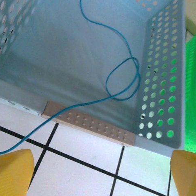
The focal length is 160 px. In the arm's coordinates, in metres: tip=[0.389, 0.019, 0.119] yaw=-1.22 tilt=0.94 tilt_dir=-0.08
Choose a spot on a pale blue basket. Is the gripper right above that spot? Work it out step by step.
Pale blue basket: pixel (161, 81)
Where the gripper would land: (53, 158)
Error right in the picture ≈ 0.130 m
Error up in the picture ≈ 0.103 m
Picture right, in the arm's axes = (cos(yaw), sin(yaw)) = (cos(-1.22), sin(-1.22)) = (0.344, -0.939)
Picture up, in the arm's axes = (-sin(yaw), cos(yaw)) = (0.939, 0.344)
Move = error right * picture right + error up * picture up = 0.130 * (0.344, -0.939) + 0.103 * (0.939, 0.344) = (0.141, -0.087) m
Goal = tip + move = (0.389, 0.019) + (0.141, -0.087) = (0.530, -0.068) m
Length of the move = sqrt(0.141^2 + (-0.087)^2) = 0.166 m
Lined up (within 0.02 m)? 0.166 >= 0.02, so no
